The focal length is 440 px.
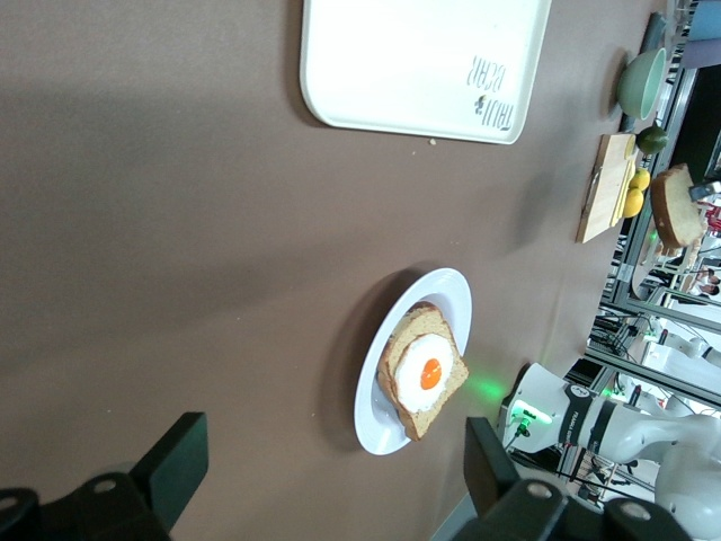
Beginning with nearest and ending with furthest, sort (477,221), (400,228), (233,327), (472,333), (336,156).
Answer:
(233,327) → (336,156) → (400,228) → (477,221) → (472,333)

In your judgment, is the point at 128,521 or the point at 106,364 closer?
the point at 128,521

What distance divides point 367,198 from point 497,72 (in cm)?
24.1

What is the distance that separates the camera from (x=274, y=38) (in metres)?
0.271

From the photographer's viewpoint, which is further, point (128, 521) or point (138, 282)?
point (138, 282)

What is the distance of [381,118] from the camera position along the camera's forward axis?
36.1 centimetres

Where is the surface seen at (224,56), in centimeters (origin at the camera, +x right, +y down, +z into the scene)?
(-8.0, -12.6, 25.0)

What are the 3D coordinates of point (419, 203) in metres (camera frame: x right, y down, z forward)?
(0.057, -0.074, 0.452)

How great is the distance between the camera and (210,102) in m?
0.251

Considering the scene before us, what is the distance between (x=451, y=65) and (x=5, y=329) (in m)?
0.399

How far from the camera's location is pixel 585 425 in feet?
2.836

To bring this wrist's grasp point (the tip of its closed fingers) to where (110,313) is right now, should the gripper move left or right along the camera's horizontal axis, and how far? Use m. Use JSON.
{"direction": "left", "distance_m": 0.132}

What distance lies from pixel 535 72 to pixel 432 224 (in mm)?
243

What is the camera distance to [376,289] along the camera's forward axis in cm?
43.9

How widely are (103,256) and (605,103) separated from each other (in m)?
0.934

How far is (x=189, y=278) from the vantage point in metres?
0.275

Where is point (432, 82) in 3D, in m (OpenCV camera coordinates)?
(0.063, -0.177, 0.401)

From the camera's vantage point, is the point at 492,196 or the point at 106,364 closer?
the point at 106,364

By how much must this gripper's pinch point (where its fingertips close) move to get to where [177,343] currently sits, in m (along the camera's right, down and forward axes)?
(-0.110, -0.018, 0.117)

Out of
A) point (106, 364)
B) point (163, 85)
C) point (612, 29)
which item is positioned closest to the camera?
point (163, 85)

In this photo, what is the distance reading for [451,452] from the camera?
0.754 m

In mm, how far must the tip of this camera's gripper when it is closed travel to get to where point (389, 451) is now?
356

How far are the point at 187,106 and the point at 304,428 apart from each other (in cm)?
29.9

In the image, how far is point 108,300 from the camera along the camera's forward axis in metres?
0.241

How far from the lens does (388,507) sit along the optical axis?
0.620 m

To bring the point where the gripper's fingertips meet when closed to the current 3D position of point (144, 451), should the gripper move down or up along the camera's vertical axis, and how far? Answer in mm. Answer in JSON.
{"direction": "down", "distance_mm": 54}

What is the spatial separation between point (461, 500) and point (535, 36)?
0.838m
